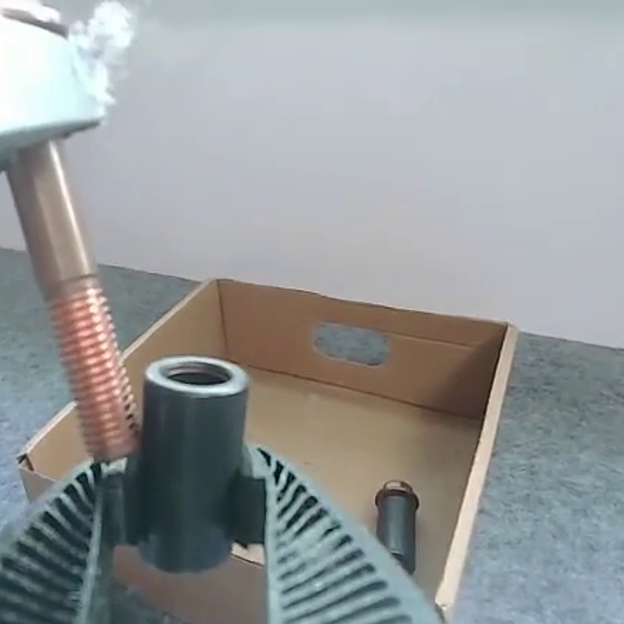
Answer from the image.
From end to end, how long is the sleeve seen at 189,456? I need it in cm. Use a full sentence.
=> Tip to tip, the sleeve seen at 189,456 measures about 4.0 cm.
The sleeve seen at 189,456 width? I need it in cm. Tell me briefly.
=> Edge to edge, the sleeve seen at 189,456 spans 2.3 cm.
Say the depth of the sleeve seen at 189,456. I need it in cm. Use a full sentence.
=> The picture puts the sleeve seen at 189,456 at a depth of 11.1 cm.
